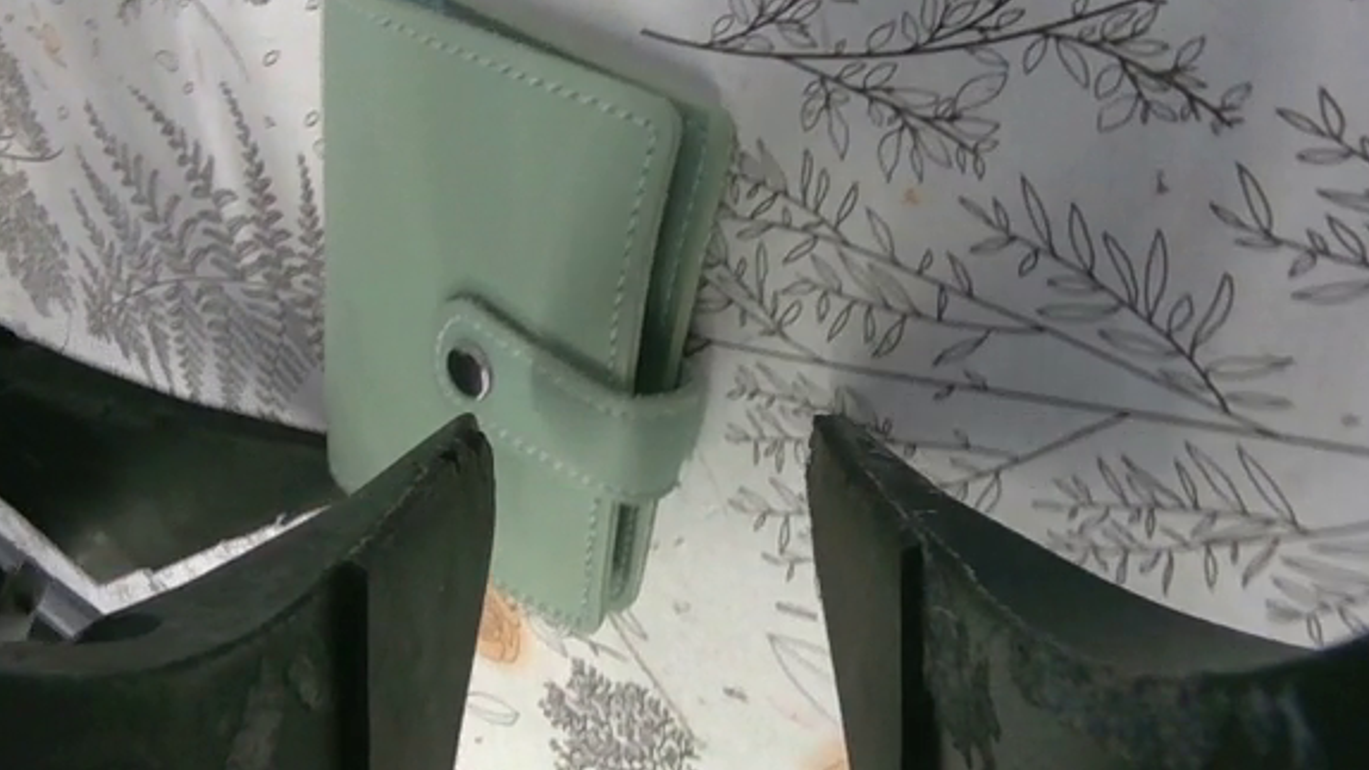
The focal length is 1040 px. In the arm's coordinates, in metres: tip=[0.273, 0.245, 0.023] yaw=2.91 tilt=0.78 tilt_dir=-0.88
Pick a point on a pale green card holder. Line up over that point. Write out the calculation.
Pale green card holder: pixel (523, 177)
Where the gripper would land: (698, 404)
Gap right in the picture ≈ -0.025 m
Gap up in the picture ≈ 0.034 m
Picture right, in the arm's axes = (cos(yaw), sin(yaw)) = (cos(2.91), sin(2.91)) = (-0.973, 0.230)
Picture up, in the arm's axes = (-sin(yaw), cos(yaw)) = (-0.230, -0.973)
Move = gap right × picture right + gap up × picture up = -0.025 × (-0.973, 0.230) + 0.034 × (-0.230, -0.973) = (0.017, -0.039) m
Target = tip + move = (0.273, 0.245) + (0.017, -0.039) = (0.290, 0.206) m
Distance to move = √(0.017² + (-0.039)²) = 0.043 m
Lined up before moving (within 0.02 m)? 0.043 ≥ 0.02, so no
